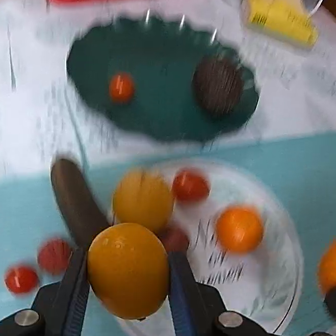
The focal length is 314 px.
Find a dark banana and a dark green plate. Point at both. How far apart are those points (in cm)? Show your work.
Dark banana: pixel (76, 204), depth: about 25.5 cm
Dark green plate: pixel (155, 110), depth: about 35.0 cm
Difference in the image plane: about 12.4 cm
Depth difference = 35.0 - 25.5 = 9.5 cm
Distance = sqrt(difference in the image plane^2 + depth difference^2) = sqrt(12.4^2 + 9.5^2) = 15.6 cm
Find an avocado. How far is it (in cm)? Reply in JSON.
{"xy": [220, 86], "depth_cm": 31.9}
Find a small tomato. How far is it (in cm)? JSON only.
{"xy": [120, 86], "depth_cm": 33.7}
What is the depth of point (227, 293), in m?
0.26
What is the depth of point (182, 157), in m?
0.33
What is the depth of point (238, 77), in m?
0.33
